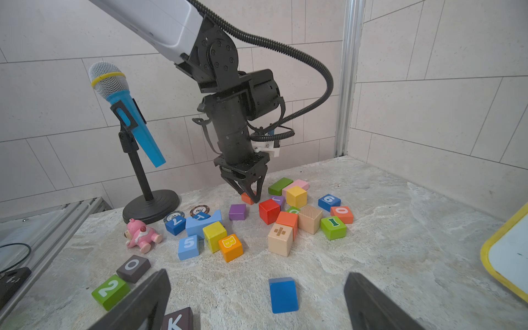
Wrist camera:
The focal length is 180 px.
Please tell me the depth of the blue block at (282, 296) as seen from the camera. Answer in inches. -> Seen from the camera, the blue block at (282, 296) lies at a depth of 8.6 inches.
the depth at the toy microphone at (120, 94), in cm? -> Seen from the camera, the toy microphone at (120, 94) lies at a depth of 32.5 centimeters.
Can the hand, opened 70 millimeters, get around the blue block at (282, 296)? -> yep
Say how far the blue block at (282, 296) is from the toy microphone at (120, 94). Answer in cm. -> The 3D distance between the blue block at (282, 296) and the toy microphone at (120, 94) comes to 39.4 centimeters.
